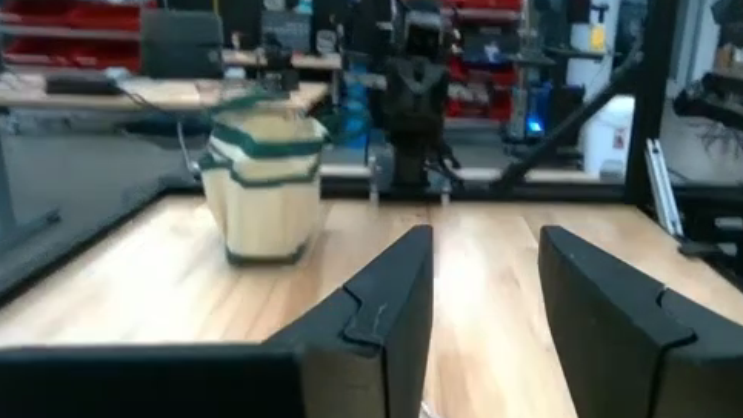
camera depth of the bag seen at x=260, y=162: 49.3cm.
required lateral move for the bag: Left.
